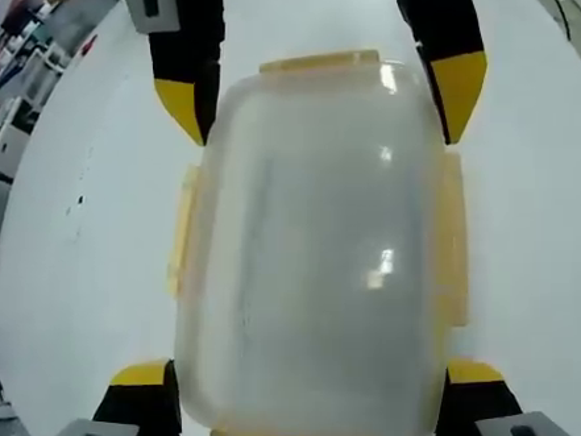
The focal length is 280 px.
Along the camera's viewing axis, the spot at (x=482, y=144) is 0.16 m out.
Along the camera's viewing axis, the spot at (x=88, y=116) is 0.35 m out.
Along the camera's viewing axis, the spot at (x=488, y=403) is 0.05 m out.
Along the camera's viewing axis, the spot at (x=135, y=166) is 0.26 m out.
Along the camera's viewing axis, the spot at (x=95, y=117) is 0.34 m out.
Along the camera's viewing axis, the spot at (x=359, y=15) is 0.23 m out.
